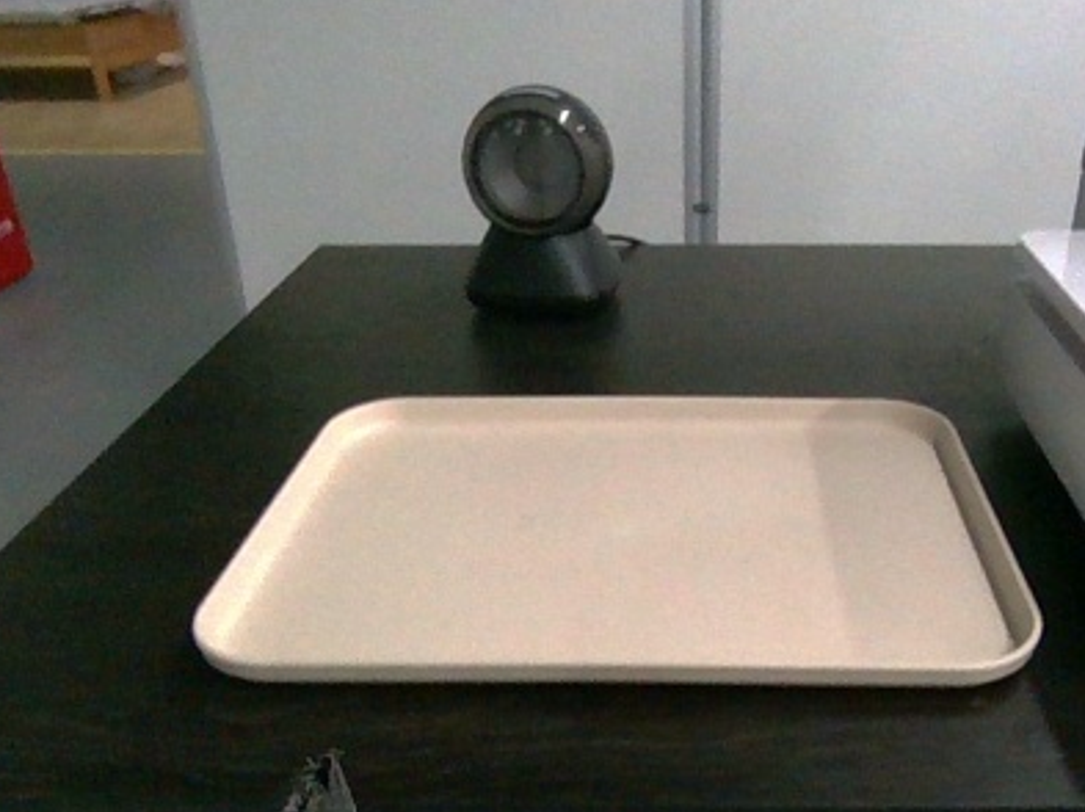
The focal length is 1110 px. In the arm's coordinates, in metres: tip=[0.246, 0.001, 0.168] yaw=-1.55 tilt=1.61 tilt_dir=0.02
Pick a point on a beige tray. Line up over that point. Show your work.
Beige tray: pixel (617, 545)
Spot straight below the gripper: below the picture
Offset right in the picture ~ -0.039 m
Offset up in the picture ~ 0.331 m
Picture right, in the arm's axes = (cos(yaw), sin(yaw)) = (cos(-1.55), sin(-1.55)) = (0.021, -1.000)
Picture up, in the arm's axes = (-sin(yaw), cos(yaw)) = (1.000, 0.021)
Move = offset right * picture right + offset up * picture up = -0.039 * (0.021, -1.000) + 0.331 * (1.000, 0.021) = (0.330, 0.046) m
Target = tip + move = (0.246, 0.001) + (0.330, 0.046) = (0.576, 0.047) m
Length of the move = sqrt(0.330**2 + 0.046**2) = 0.333 m
Lined up already (within 0.02 m)? 0.333 >= 0.02, so no
